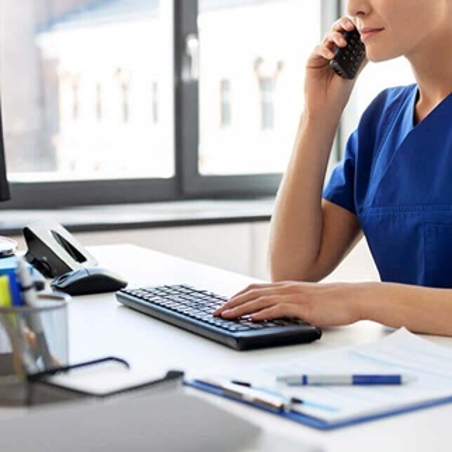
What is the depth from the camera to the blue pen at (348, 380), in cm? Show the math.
Opposite edges: (276, 379), (404, 379)
Physical span across the view ≈ 11.8 cm
Span in pixels = 404 - 276 = 128 px
Focal length ≈ 1030 px
Distance from the camera = focal length × physical span / span in pixels = 1030 × 11.8 / 128 = 95.0 cm
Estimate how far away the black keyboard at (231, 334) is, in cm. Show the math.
Opposite edges: (123, 289), (296, 344)
Physical span across the view ≈ 21.3 cm
Span in pixels = √((296 - 123)² + (344 - 289)²) = 182 px
Distance from the camera = focal length × physical span / span in pixels = 1030 × 21.3 / 182 = 120.5 cm
